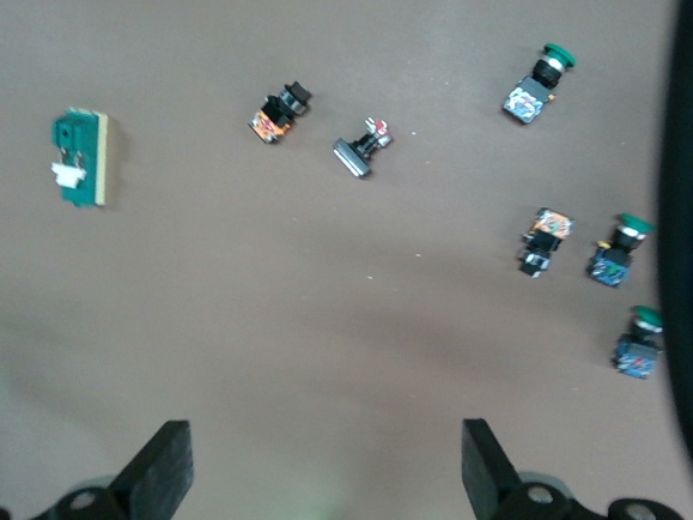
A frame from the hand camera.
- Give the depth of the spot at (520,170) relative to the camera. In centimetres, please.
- Roughly 52.8 centimetres
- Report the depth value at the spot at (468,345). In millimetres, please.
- Roughly 583 millimetres
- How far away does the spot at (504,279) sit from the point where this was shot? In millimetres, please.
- Roughly 557 millimetres
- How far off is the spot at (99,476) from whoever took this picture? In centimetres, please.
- Roughly 75.5 centimetres
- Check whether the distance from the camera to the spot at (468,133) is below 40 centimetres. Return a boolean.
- False
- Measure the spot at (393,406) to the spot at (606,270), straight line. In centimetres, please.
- Roughly 31.6 centimetres
